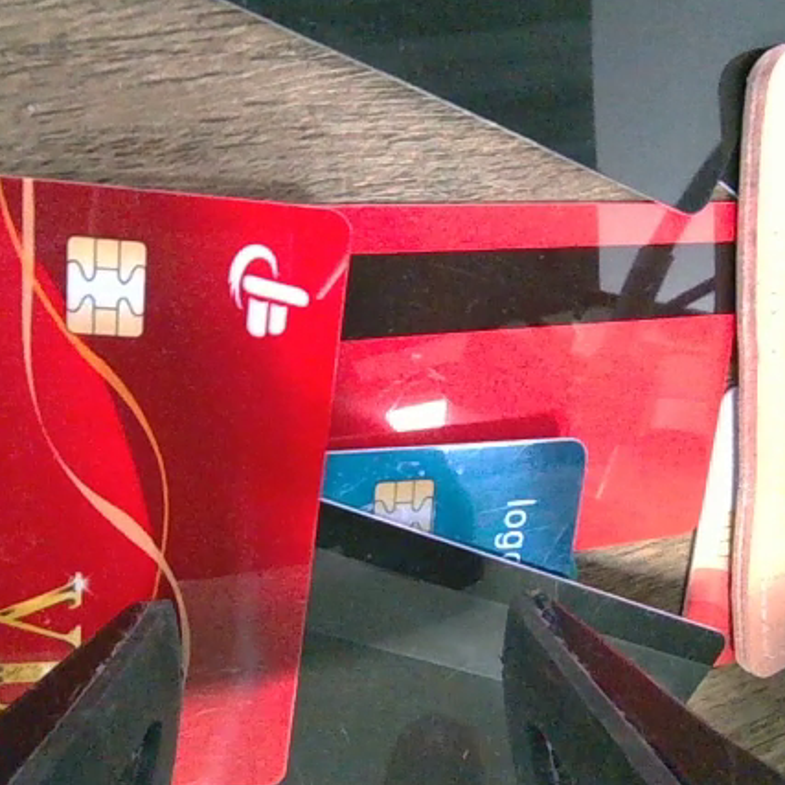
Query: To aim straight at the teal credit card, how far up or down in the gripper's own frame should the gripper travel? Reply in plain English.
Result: Should be 0.4 inches up.
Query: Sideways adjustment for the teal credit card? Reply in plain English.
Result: 0.9 inches right to line up with the teal credit card.
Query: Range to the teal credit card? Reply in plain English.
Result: It's about 4.2 inches away.
